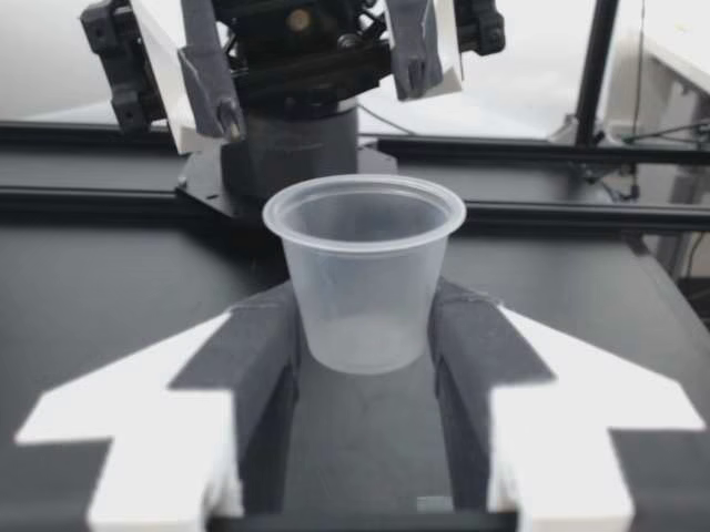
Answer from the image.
Q: please estimate depth for point (428, 457)
A: That's 15.1 inches.
Q: What is the Euclidean distance between point (492, 84) and point (95, 200)?
A: About 19.0 inches, straight-line.
Q: Please determine how far apart point (137, 337) and point (323, 170) are.
A: Looks like 8.5 inches.
Q: Tell me which of point (662, 365) and point (492, 84) sits nearer to the lens.
A: Should be point (662, 365).
Q: For this photo, is point (323, 170) or point (137, 337) closer to the camera?
A: That would be point (137, 337).
Q: Work out whether point (95, 200) or point (444, 497) is the more distant one.
A: Point (95, 200).
Q: Using depth, how far is point (428, 457) from point (662, 365)?
A: roughly 7.1 inches
